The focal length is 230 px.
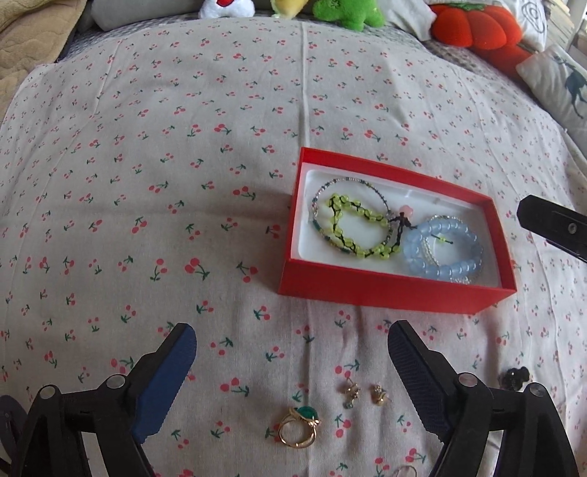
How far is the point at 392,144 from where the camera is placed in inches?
10.42

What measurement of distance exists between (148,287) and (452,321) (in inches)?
9.56

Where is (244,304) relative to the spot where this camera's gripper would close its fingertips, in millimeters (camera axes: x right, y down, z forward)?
(-33, 5, 49)

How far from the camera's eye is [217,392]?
0.152 metres

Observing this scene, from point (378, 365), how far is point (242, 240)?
0.449ft

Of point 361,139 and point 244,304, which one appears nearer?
point 244,304

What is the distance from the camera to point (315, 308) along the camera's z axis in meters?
0.189

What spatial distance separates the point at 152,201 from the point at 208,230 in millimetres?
62

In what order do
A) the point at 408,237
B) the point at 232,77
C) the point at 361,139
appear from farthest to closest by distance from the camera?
the point at 232,77
the point at 361,139
the point at 408,237

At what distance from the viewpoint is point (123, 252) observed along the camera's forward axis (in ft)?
0.599

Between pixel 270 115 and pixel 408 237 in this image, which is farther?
pixel 270 115

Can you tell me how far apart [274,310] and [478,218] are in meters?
0.191

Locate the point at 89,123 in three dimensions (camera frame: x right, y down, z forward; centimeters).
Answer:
(-27.7, -16.7, 25.8)

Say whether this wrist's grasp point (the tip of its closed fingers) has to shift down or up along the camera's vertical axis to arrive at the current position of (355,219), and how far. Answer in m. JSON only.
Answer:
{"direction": "up", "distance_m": 0.054}

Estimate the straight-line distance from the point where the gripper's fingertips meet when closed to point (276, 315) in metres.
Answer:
0.054

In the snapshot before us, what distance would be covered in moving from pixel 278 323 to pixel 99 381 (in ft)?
0.467

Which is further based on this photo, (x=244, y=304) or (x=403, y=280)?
(x=244, y=304)

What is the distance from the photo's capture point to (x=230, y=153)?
24.0cm

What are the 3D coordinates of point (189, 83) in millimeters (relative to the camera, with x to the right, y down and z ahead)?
(-136, -213, 285)

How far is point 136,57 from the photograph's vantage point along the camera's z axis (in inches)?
11.14

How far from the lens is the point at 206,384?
6.01 inches

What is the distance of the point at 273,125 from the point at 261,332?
20.5 centimetres

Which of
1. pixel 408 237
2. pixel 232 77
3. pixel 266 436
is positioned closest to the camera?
pixel 266 436

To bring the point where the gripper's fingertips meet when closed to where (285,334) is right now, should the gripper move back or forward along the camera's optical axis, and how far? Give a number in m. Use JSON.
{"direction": "forward", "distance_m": 0.046}

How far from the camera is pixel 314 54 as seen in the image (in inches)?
12.39

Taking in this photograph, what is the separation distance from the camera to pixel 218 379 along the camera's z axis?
0.155 metres

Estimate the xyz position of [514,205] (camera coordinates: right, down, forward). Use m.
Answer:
(0.290, -0.054, 0.263)
